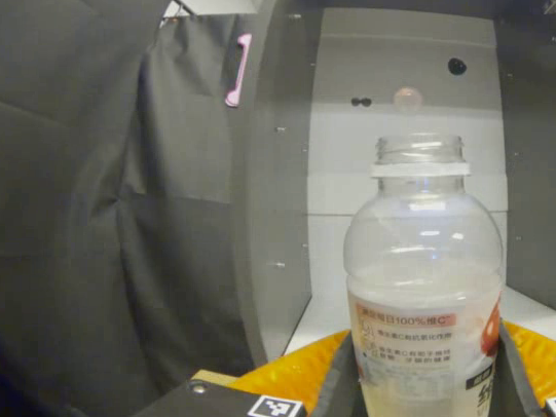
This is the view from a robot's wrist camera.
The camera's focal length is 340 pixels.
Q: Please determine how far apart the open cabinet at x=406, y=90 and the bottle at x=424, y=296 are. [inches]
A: 21.0 in
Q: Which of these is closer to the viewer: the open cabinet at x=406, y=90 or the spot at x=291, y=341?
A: the spot at x=291, y=341
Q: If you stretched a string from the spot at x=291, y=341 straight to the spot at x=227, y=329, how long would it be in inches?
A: 24.6 in
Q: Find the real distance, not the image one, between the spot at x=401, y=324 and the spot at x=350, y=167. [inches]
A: 18.5 in
